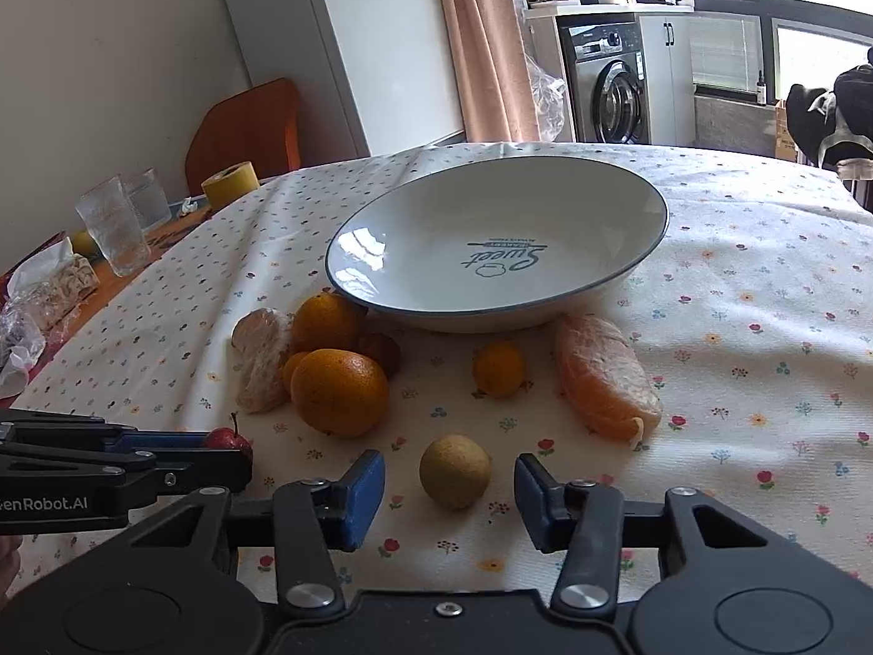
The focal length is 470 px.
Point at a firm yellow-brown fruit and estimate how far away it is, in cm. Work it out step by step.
Location: (454, 470)
Opposite edges: (425, 450), (483, 494)
Span in pixels = √((483 − 425)² + (494 − 450)²) = 73 px
Real span ≈ 2.7 cm
Distance from the camera = focal length × real span / span in pixels = 470 × 2.7 / 73 = 17.4 cm
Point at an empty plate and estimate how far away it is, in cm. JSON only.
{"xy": [622, 199], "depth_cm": 28.3}
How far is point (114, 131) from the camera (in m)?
1.004
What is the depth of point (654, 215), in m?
0.245
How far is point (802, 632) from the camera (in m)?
0.038
